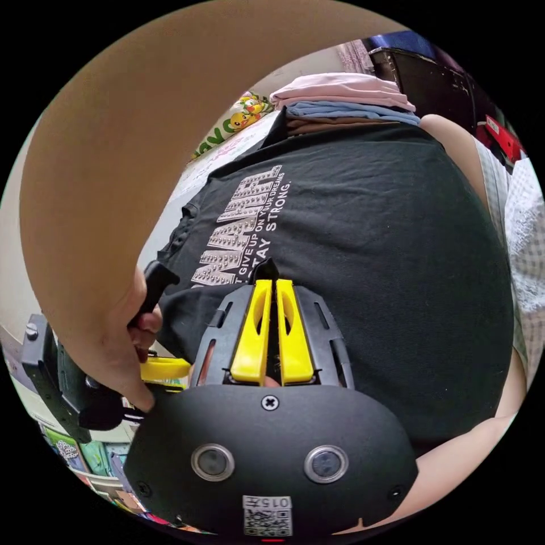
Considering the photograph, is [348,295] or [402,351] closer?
[402,351]

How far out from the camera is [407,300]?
130 mm

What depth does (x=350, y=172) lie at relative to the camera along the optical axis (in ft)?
0.77

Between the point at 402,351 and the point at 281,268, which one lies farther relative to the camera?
the point at 281,268

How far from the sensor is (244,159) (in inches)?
16.81

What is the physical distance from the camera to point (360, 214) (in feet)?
0.64

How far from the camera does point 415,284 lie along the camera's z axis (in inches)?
5.14

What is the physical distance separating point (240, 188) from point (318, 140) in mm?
256

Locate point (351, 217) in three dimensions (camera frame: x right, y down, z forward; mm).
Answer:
(108, -85, 199)

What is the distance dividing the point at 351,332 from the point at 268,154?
494 mm

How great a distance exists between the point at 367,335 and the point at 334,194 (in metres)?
0.21

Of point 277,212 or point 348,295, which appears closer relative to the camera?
point 348,295

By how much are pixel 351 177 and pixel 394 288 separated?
208mm

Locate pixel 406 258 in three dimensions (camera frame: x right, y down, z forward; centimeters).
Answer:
(15.1, -2.2, 14.5)

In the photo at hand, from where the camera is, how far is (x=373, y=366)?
0.399ft

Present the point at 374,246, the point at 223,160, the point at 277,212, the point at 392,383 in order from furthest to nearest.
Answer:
the point at 223,160, the point at 277,212, the point at 374,246, the point at 392,383

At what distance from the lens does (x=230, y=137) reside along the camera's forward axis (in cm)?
99.8

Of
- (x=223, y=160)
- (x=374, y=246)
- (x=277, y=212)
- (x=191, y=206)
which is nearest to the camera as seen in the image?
(x=374, y=246)

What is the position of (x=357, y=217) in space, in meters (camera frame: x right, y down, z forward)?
(0.116, -0.084, 0.194)

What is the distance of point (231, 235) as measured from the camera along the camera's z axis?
302 mm

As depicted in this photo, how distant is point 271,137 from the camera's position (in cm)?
38.5

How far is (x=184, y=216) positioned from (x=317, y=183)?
47.2 cm

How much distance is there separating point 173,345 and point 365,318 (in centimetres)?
32.9
